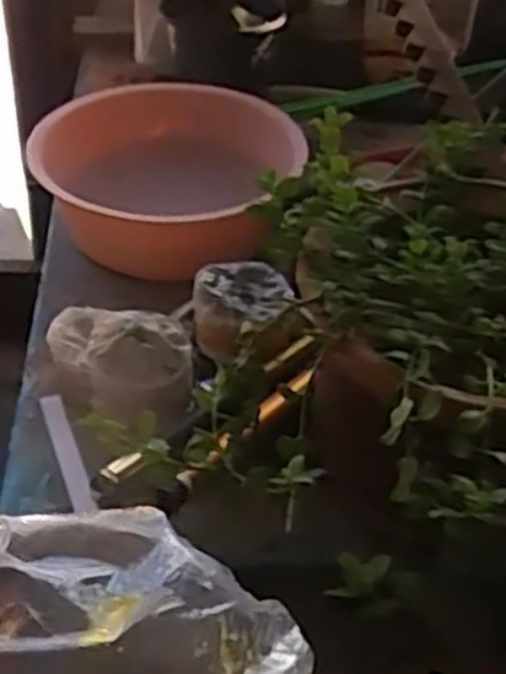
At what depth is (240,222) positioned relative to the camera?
831 millimetres

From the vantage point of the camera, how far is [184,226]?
0.85 m

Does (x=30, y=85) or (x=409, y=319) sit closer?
(x=409, y=319)

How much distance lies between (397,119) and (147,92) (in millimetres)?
304

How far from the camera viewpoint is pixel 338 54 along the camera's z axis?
1.18 m

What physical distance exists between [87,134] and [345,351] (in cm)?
65.5

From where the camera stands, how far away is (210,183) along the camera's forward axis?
3.559 ft

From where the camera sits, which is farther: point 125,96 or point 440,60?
point 125,96

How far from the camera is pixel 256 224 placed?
82.5 centimetres

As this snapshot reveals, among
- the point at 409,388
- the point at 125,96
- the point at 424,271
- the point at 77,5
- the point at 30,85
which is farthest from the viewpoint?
the point at 30,85

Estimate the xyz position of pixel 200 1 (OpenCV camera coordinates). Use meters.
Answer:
(-0.066, -0.418, 1.134)

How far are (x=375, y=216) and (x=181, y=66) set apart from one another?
0.58 m

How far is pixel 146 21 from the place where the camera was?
119.8cm

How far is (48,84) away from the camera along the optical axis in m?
1.45

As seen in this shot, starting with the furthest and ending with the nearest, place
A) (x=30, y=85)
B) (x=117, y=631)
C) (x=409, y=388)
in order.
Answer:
(x=30, y=85), (x=409, y=388), (x=117, y=631)

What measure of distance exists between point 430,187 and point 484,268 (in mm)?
116

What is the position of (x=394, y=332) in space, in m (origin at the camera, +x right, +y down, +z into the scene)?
(0.090, -0.002, 0.556)

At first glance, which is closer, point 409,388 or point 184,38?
point 409,388

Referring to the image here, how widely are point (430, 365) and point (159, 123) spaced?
2.065 ft

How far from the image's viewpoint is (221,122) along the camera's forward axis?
1040mm

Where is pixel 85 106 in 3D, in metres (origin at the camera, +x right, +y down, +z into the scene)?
(-0.198, -0.271, 1.054)

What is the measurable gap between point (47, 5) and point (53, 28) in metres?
0.03

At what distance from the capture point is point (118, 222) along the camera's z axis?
860mm
